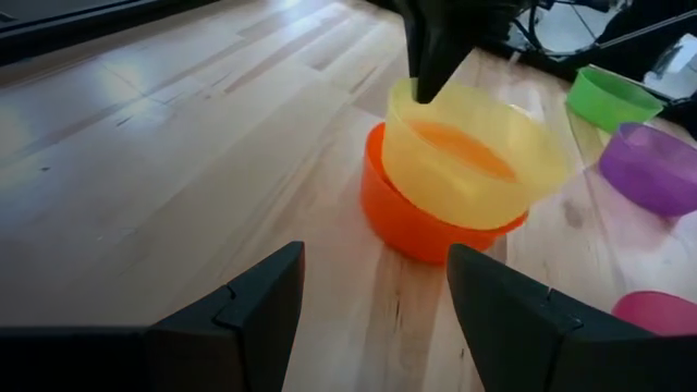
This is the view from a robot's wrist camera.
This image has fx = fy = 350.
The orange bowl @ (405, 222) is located 10.9 centimeters from the end effector's fingertips.
